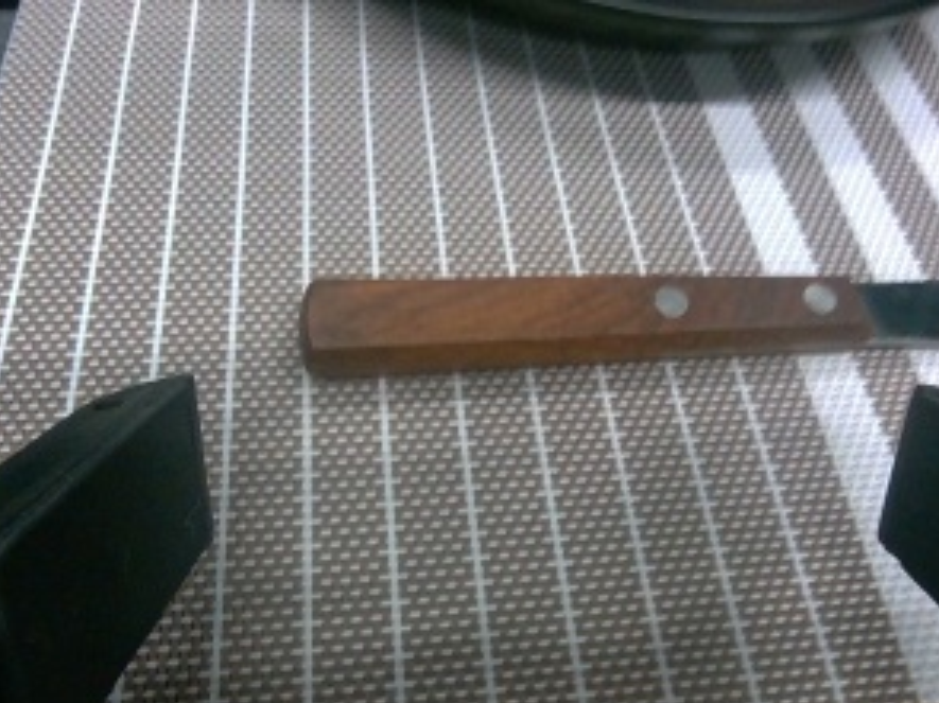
Query: Need to know how long the wooden handle located at column 584, row 319 is before moving on.
Result: 4.0 in.
Query: width of the wooden handle located at column 584, row 319?
Result: 0.6 in.
